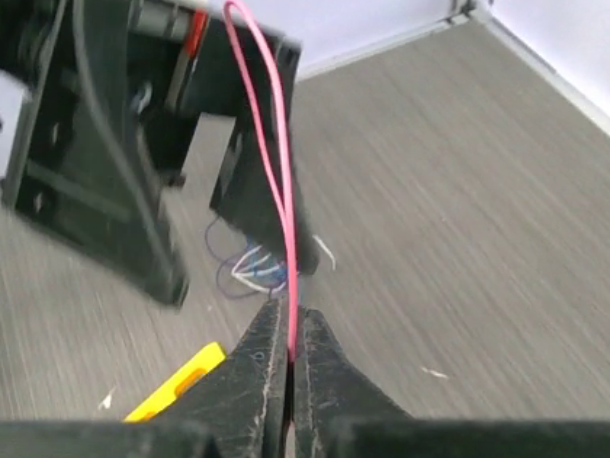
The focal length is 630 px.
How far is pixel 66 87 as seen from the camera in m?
0.242

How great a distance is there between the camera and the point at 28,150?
9.67 inches

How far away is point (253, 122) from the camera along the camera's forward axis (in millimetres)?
331

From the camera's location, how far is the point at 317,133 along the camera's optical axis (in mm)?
754

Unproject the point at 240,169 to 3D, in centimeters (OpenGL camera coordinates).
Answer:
(-3.5, 3.2, -33.6)

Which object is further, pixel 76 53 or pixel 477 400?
pixel 477 400

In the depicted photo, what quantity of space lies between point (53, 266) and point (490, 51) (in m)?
0.598

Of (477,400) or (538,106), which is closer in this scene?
(477,400)

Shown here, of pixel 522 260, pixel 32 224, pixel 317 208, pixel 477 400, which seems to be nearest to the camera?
pixel 32 224

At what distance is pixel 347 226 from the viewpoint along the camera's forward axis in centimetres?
66.2

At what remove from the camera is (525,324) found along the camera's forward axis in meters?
0.574

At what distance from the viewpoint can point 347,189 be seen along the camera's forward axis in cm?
69.5

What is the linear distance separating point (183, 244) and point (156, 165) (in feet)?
1.117

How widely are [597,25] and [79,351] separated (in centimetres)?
65.9

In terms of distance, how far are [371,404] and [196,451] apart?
0.170 ft

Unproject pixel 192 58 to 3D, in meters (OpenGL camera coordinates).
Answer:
(-0.053, 0.080, -0.297)

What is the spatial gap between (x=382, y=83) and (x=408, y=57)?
63 mm

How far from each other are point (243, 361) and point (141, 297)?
21.51 inches

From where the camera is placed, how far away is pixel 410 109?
2.511 ft

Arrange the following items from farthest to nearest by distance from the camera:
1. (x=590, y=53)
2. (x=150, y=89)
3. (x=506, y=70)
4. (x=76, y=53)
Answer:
(x=506, y=70) → (x=590, y=53) → (x=150, y=89) → (x=76, y=53)

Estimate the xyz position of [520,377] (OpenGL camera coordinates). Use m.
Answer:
(0.187, -0.129, -0.542)

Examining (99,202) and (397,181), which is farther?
(397,181)

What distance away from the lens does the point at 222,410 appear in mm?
83
